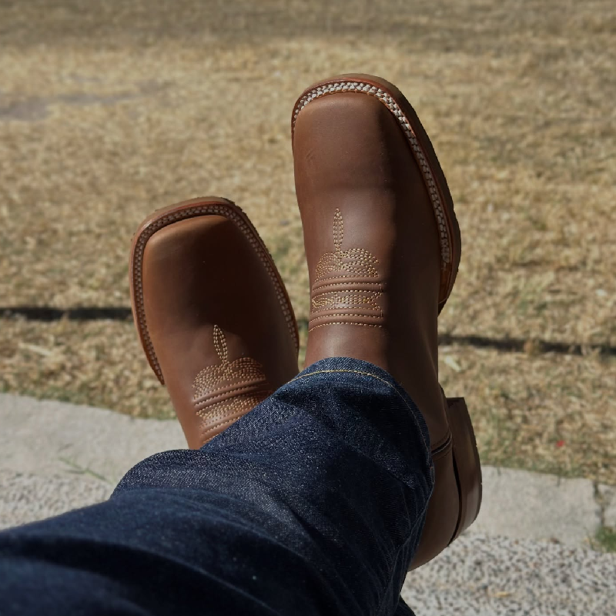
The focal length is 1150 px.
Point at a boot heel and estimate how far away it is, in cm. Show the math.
Pixel: (465, 464)
Edges: (459, 398), (470, 524)
Size in the image = sqrt((470 - 459)^2 + (524 - 398)^2) = 126 px
Real size ≈ 7.3 cm
Distance from the camera = focal length * real size / size in the image = 1150 * 7.3 / 126 = 66.6 cm
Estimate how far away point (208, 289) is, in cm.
73.8
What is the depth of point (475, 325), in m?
0.898
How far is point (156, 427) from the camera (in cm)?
80.6
